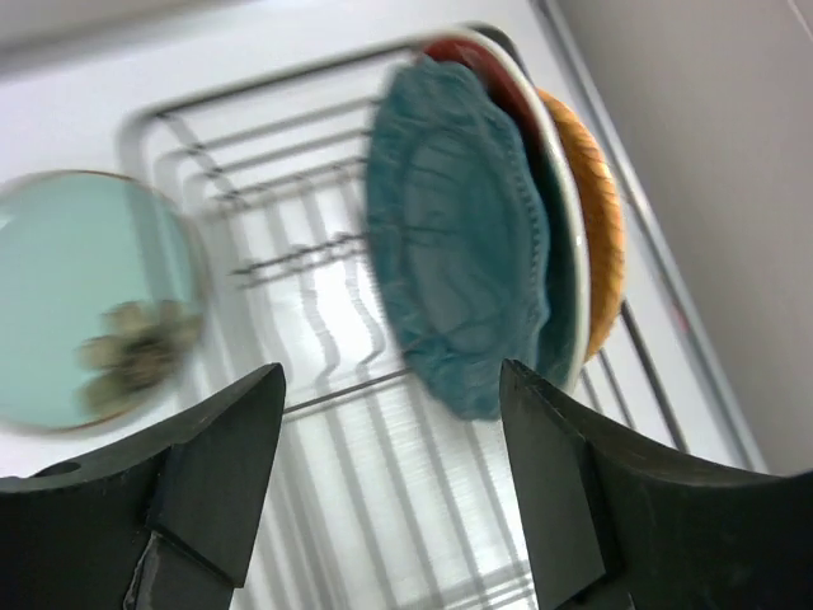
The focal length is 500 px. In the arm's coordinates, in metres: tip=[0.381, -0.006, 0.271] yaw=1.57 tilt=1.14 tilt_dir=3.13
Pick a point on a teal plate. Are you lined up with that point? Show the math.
Teal plate: pixel (455, 212)
Where the gripper would land if lowered straight down: (394, 417)
Offset right in the image ≈ 0.035 m
Offset up in the image ≈ 0.107 m
Image right, in the arm's axes = (cos(yaw), sin(yaw)) = (cos(1.57), sin(1.57)) = (0.001, 1.000)
Image up, in the arm's axes = (-sin(yaw), cos(yaw)) = (-1.000, 0.001)
Move = offset right × image right + offset up × image up = 0.035 × (0.001, 1.000) + 0.107 × (-1.000, 0.001) = (-0.107, 0.035) m
New position = tip + move = (0.381, -0.006) + (-0.107, 0.035) = (0.274, 0.029) m
Length of the move = √((-0.107)² + 0.035²) = 0.113 m
Lined up (within 0.02 m)? 0.113 ≥ 0.02, so no
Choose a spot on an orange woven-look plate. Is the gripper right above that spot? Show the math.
Orange woven-look plate: pixel (600, 197)
Where the gripper would land if lowered straight down: (394, 417)
Offset right in the image ≈ 0.097 m
Offset up in the image ≈ 0.090 m
Image right, in the arm's axes = (cos(yaw), sin(yaw)) = (cos(1.57), sin(1.57)) = (0.001, 1.000)
Image up, in the arm's axes = (-sin(yaw), cos(yaw)) = (-1.000, 0.001)
Move = offset right × image right + offset up × image up = 0.097 × (0.001, 1.000) + 0.090 × (-1.000, 0.001) = (-0.090, 0.097) m
New position = tip + move = (0.381, -0.006) + (-0.090, 0.097) = (0.291, 0.091) m
Length of the move = √((-0.090)² + 0.097²) = 0.132 m
Lined up (within 0.02 m)? 0.132 ≥ 0.02, so no
